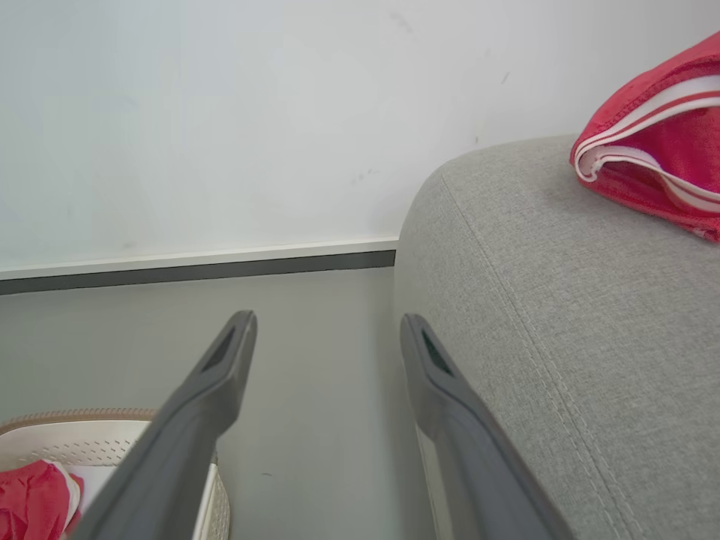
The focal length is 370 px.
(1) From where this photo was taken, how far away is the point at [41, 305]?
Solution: Somewhere near 741 millimetres.
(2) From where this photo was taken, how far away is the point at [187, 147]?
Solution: Somewhere near 619 millimetres.
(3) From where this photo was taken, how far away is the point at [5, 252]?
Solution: Somewhere near 715 millimetres.
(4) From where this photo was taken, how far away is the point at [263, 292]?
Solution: Somewhere near 747 millimetres.
